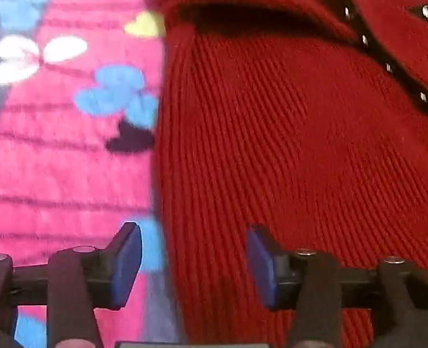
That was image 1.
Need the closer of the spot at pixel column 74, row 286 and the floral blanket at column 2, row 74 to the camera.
the spot at pixel column 74, row 286

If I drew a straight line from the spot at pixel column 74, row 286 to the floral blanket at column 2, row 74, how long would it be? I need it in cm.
25.1cm

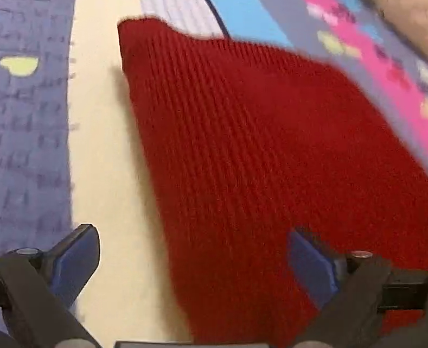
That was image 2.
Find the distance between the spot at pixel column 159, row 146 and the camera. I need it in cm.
31.1cm

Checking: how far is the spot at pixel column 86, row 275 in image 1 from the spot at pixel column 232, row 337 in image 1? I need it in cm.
12.1cm

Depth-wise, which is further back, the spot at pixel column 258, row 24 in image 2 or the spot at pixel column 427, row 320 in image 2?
the spot at pixel column 258, row 24 in image 2

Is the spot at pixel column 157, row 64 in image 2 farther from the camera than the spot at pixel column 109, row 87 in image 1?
yes

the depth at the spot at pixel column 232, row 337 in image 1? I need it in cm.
19.2cm

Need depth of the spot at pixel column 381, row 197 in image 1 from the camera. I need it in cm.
26.7cm

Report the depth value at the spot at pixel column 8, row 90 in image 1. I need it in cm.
26.7cm

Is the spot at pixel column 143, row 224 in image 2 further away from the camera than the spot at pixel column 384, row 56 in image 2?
no

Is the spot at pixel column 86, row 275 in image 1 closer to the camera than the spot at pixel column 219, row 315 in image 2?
yes

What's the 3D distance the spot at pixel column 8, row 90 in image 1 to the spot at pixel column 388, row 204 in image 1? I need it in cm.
28.7cm

